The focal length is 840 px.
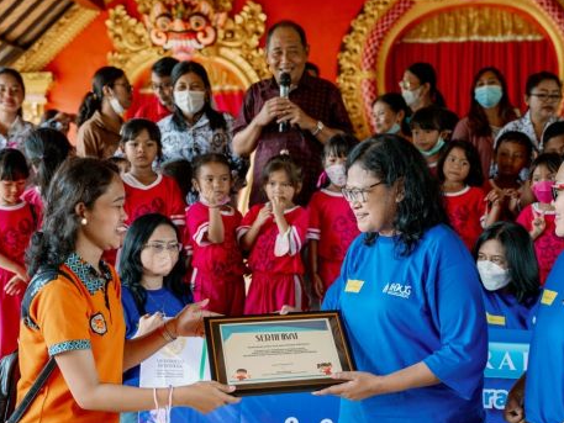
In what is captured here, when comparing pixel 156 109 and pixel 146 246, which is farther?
pixel 156 109

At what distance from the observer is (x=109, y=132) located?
4.76 m

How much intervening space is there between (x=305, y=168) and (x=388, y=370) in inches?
94.2

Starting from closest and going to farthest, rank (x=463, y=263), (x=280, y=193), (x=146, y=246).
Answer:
1. (x=463, y=263)
2. (x=146, y=246)
3. (x=280, y=193)

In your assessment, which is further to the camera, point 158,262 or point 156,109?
point 156,109

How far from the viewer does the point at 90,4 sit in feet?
33.3

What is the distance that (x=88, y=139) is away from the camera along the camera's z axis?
4642mm

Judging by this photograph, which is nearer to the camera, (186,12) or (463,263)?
(463,263)

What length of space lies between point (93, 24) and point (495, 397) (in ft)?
29.1

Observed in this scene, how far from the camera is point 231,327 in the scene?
2043mm

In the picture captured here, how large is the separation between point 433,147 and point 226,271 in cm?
146

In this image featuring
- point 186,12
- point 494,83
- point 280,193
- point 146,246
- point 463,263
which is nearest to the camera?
point 463,263

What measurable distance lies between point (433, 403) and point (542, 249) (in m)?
2.09

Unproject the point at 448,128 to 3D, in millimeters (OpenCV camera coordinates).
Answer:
(998, -496, 4989)

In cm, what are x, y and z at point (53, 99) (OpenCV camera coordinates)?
(-288, -142, 1067)

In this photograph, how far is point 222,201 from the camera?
405cm

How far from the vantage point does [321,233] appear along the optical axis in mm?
4133

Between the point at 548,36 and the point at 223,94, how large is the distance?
3805 millimetres

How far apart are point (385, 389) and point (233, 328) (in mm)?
404

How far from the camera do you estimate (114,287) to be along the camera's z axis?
2.09 meters

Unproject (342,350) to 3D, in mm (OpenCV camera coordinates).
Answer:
(144, 332, 1988)

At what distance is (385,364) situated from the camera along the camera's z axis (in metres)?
1.96

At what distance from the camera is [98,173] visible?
1983 mm
